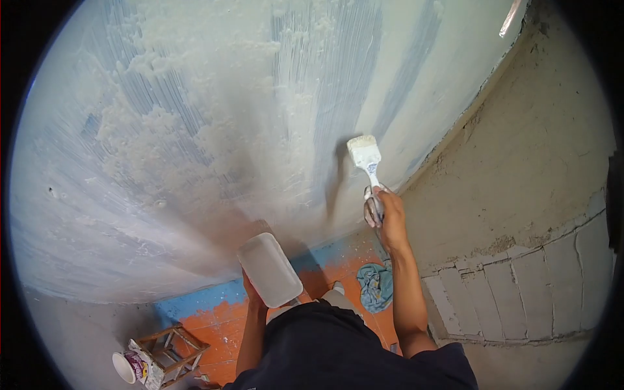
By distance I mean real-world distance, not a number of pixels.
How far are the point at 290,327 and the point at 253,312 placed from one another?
11.8 cm

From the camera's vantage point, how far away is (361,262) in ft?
5.240

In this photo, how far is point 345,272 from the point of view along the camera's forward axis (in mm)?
1549

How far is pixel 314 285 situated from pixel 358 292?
0.361 metres

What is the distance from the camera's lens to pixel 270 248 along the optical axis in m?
0.552

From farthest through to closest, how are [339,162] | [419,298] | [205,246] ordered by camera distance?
[205,246], [339,162], [419,298]

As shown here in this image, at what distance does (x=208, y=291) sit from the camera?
1386mm

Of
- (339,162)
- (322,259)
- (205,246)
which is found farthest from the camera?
(322,259)

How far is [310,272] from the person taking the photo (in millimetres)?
1535

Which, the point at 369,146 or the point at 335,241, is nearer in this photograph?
the point at 369,146

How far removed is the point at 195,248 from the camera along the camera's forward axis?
1.836 ft

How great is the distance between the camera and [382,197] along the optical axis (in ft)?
1.122

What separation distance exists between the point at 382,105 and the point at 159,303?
2.170 meters

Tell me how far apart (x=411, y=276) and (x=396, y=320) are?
14.1 centimetres

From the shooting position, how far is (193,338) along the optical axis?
1.198 meters

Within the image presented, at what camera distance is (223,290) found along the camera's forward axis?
4.664ft

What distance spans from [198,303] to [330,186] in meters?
1.572

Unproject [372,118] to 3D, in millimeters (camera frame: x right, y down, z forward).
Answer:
(113, -170, 370)

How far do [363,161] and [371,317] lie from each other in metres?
1.385

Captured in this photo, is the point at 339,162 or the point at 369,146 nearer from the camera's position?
the point at 369,146

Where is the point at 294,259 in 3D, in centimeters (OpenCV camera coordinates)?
(-18.2, 47.3, 161.2)

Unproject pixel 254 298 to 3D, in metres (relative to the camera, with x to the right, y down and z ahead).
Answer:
(-0.171, 0.268, 0.491)

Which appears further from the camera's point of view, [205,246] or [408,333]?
[205,246]
